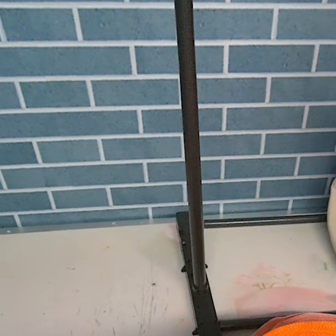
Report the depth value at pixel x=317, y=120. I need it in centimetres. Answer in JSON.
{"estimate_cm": 58.6}
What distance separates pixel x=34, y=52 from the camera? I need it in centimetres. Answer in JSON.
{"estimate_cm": 54.4}
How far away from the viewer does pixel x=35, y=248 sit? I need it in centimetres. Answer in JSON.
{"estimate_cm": 61.9}
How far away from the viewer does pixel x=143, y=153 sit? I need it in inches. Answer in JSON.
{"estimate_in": 23.9}
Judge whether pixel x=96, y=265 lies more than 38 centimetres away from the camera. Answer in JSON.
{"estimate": true}
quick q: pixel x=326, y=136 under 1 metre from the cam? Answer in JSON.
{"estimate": true}
